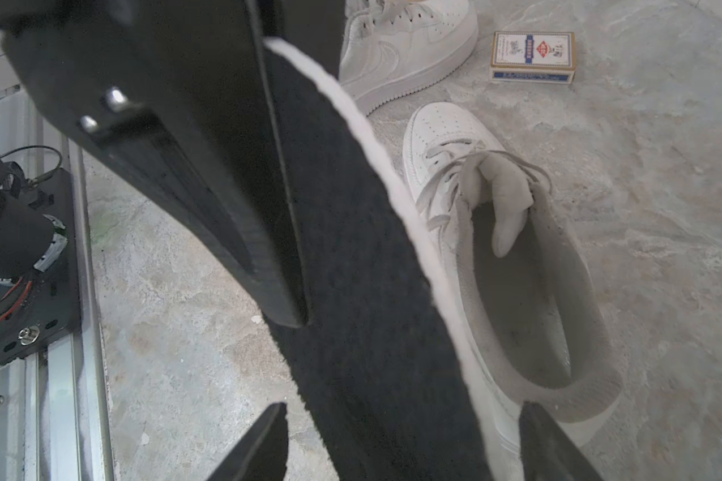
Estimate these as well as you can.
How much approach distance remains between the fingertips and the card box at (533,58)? 38.8 centimetres ahead.
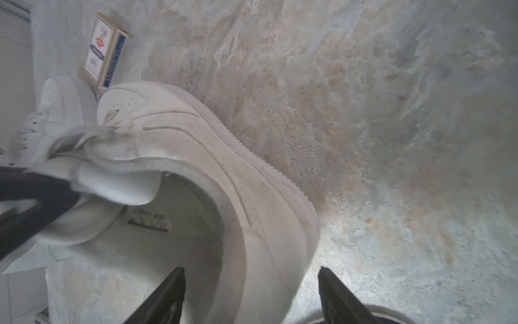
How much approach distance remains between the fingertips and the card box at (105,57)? 25.4 centimetres ahead.
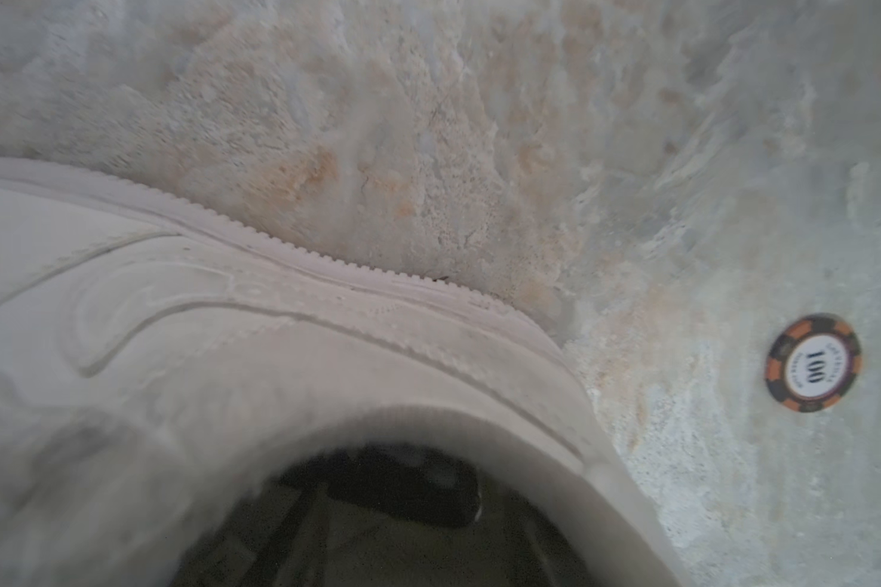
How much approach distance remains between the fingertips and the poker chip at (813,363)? 8.1 centimetres ahead.
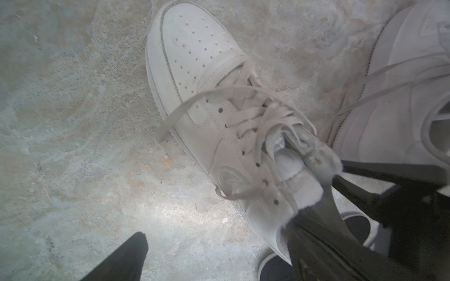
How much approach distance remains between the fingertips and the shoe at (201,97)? 7.6 centimetres ahead.
